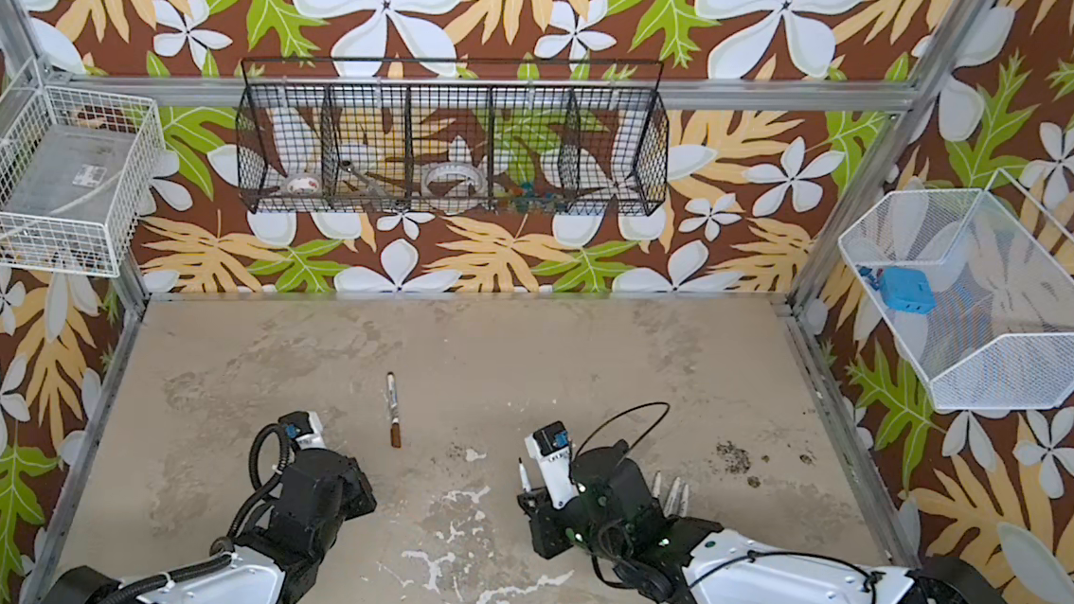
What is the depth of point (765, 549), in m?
0.588
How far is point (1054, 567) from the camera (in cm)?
74.3
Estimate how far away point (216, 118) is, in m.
0.988
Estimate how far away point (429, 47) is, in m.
0.914
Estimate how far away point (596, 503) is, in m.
0.695
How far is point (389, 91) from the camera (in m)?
0.927
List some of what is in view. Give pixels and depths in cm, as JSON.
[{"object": "black wire basket", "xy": [411, 134], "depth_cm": 98.3}, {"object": "white mesh basket", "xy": [1021, 318], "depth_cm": 78.7}, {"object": "blue object in basket", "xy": [905, 289], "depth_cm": 87.3}, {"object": "white wire basket", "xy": [62, 182], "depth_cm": 86.9}]
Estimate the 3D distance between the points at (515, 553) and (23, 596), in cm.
66.6
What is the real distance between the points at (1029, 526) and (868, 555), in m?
0.196
